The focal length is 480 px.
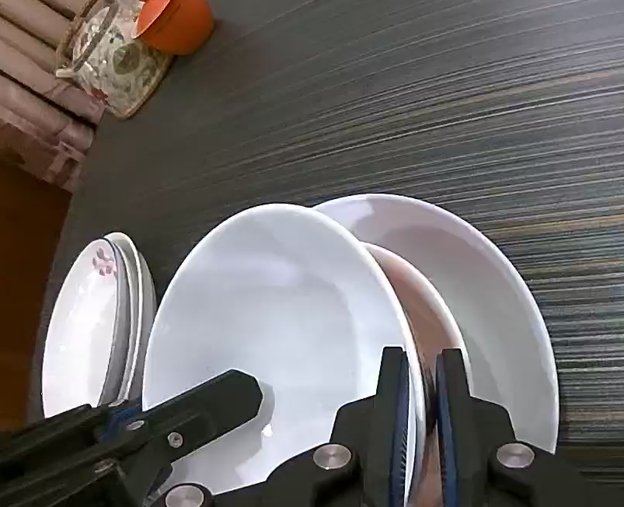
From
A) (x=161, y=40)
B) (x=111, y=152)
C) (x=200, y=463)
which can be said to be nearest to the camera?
(x=200, y=463)

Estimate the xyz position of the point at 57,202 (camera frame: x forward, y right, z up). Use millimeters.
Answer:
(1026, -614, 110)

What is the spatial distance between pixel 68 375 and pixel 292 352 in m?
0.309

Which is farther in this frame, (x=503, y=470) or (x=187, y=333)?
(x=187, y=333)

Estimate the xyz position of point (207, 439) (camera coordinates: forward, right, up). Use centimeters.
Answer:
(15.0, -3.7, -6.1)

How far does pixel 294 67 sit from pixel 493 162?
0.627 ft

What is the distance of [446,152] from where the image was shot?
22.9cm

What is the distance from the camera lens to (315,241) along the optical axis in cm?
14.4

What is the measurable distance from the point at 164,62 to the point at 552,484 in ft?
1.822

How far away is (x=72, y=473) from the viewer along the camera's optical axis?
0.359ft

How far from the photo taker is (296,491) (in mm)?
73

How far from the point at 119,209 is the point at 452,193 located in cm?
36.4

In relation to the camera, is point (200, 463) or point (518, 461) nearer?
point (518, 461)

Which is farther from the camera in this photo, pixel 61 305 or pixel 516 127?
pixel 61 305

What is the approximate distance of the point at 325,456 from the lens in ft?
0.268

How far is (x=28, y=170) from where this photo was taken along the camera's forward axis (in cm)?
93.4

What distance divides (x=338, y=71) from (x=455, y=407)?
0.262 m

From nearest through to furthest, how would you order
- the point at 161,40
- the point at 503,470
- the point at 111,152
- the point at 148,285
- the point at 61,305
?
the point at 503,470, the point at 148,285, the point at 61,305, the point at 161,40, the point at 111,152

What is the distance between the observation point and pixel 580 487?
0.063m

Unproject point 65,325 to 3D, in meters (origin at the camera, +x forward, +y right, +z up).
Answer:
(0.397, -0.230, -0.066)

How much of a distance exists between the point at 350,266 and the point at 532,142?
118 millimetres

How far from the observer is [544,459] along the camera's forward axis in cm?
7.3

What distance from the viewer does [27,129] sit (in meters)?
0.819
